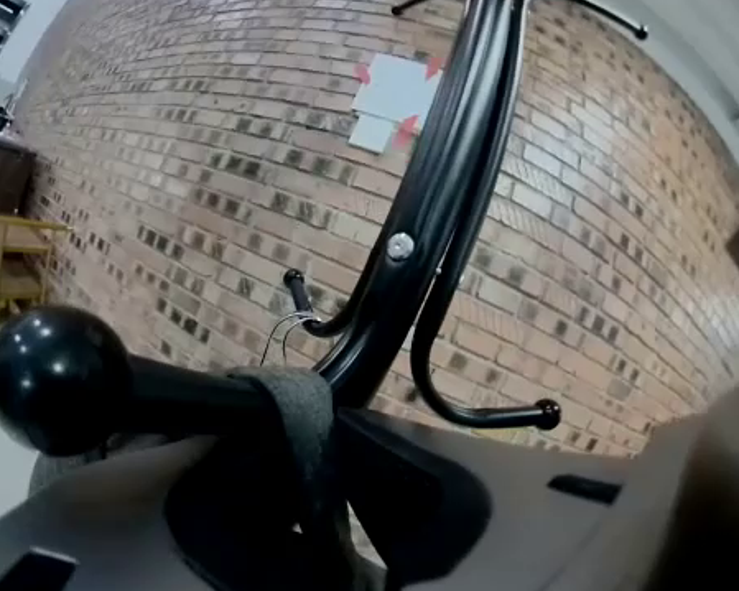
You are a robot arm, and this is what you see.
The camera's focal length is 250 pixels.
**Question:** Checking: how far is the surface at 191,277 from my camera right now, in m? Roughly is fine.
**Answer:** About 0.56m

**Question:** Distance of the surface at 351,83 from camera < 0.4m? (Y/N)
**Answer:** N

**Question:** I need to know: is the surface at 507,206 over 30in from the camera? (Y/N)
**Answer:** N

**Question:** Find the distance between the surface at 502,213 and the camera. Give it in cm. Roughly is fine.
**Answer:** About 54cm

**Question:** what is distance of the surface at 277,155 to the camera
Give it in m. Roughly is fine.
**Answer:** About 0.54m

